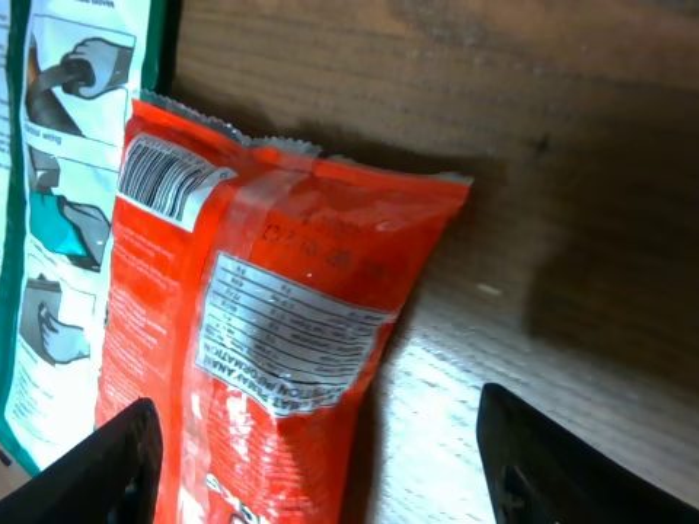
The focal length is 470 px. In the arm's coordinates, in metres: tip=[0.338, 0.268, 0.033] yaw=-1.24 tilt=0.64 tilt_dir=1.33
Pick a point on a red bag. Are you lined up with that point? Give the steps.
Red bag: at (270, 335)
Going straight down, the gripper lands at: (366, 391)
Gap right in the picture: about -0.017 m
Gap up in the picture: about 0.015 m
Picture right, in the arm's axes = (cos(yaw), sin(yaw)) = (cos(-1.24), sin(-1.24)) = (0.325, -0.946)
Picture up, in the arm's axes = (-sin(yaw), cos(yaw)) = (0.946, 0.325)
Move = gap right * picture right + gap up * picture up = -0.017 * (0.325, -0.946) + 0.015 * (0.946, 0.325) = (0.009, 0.021) m
Goal = tip + move = (0.338, 0.268) + (0.009, 0.021) = (0.347, 0.289) m
Distance to move = sqrt(0.009^2 + 0.021^2) = 0.023 m
Lined up (within 0.02 m)? 0.023 >= 0.02, so no
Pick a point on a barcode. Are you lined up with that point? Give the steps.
Barcode: at (159, 178)
Going straight down, the gripper lands at: (366, 391)
Gap right in the picture: about -0.059 m
Gap up in the picture: about 0.053 m
Picture right, in the arm's axes = (cos(yaw), sin(yaw)) = (cos(-1.24), sin(-1.24)) = (0.325, -0.946)
Picture up, in the arm's axes = (-sin(yaw), cos(yaw)) = (0.946, 0.325)
Move = gap right * picture right + gap up * picture up = -0.059 * (0.325, -0.946) + 0.053 * (0.946, 0.325) = (0.031, 0.073) m
Goal = tip + move = (0.338, 0.268) + (0.031, 0.073) = (0.369, 0.341) m
Distance to move = sqrt(0.031^2 + 0.073^2) = 0.079 m
Lined up (within 0.02 m)? 0.079 >= 0.02, so no
